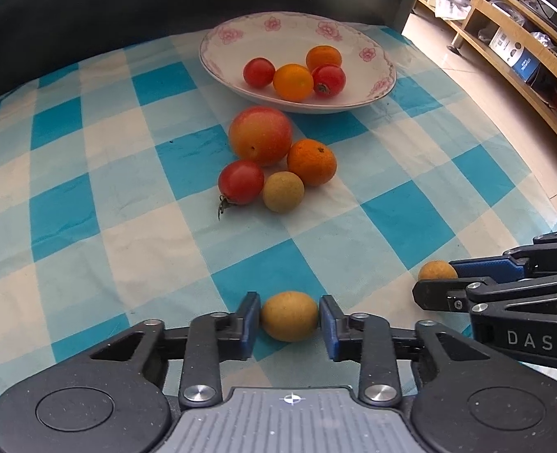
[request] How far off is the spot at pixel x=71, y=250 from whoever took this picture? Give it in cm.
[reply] The camera is 16.4 cm from the spot at pixel x=71, y=250.
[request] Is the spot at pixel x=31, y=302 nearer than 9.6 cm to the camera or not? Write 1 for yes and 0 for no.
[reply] 0
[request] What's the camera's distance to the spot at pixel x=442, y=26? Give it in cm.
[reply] It's 112.6 cm away.
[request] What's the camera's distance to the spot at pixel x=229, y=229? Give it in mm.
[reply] 188 mm, roughly.
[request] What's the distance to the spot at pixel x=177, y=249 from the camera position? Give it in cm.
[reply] 17.7 cm or so.
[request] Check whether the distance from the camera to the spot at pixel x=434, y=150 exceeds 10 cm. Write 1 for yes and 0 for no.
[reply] 1
